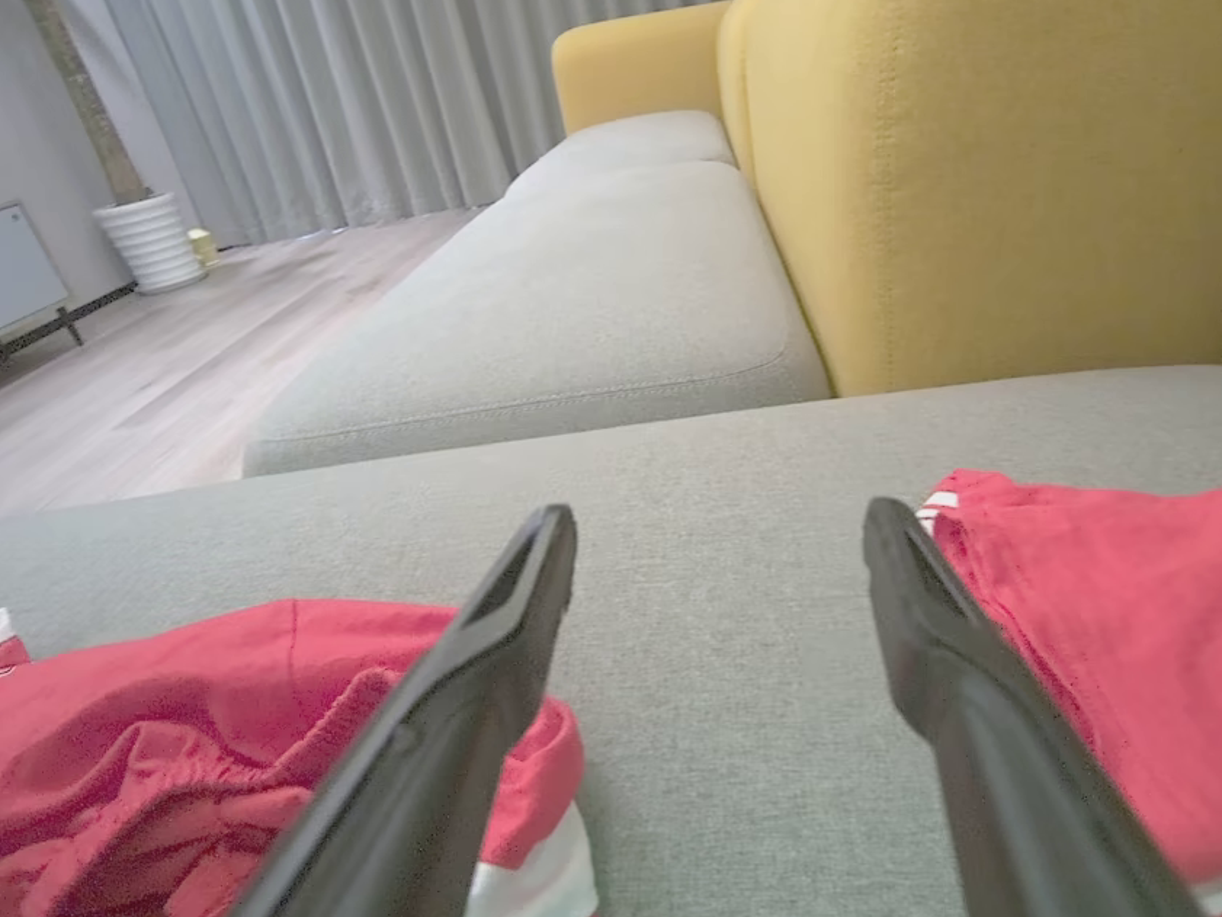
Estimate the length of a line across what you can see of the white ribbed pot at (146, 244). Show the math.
True size ≈ 28.0 cm
Edge pixels: (121, 256), (186, 228)
Size in pixels = sqrt((186 - 121)^2 + (256 - 228)^2) = 71 px
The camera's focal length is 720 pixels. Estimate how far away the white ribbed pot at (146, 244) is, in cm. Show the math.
Depth = focal length * true size / size in pixels = 720 * 28.0 / 71 = 283.9 cm
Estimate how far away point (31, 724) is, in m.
0.229
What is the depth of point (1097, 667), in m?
0.212
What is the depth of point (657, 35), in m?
2.524
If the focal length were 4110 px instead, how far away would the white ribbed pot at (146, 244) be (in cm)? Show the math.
Depth = focal length * true size / size in pixels = 4110 * 28.0 / 71 = 1620.8 cm
